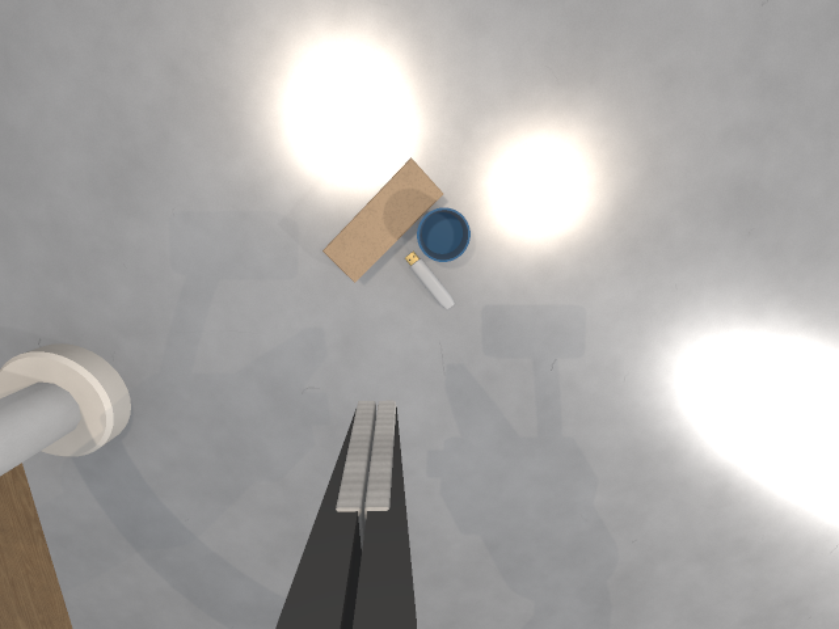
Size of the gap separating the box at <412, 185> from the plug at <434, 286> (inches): 0.5 in
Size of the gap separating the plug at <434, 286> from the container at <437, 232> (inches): 0.3 in
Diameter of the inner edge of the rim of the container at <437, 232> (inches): 1.2 in
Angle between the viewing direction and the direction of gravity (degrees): 16°
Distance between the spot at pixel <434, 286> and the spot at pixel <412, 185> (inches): 2.7 in
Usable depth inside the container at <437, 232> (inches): 0.9 in
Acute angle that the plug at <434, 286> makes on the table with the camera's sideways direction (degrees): 51°
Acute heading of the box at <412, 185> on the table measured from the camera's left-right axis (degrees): 44°
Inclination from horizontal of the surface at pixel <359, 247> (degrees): 0°
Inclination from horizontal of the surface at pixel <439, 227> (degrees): 0°
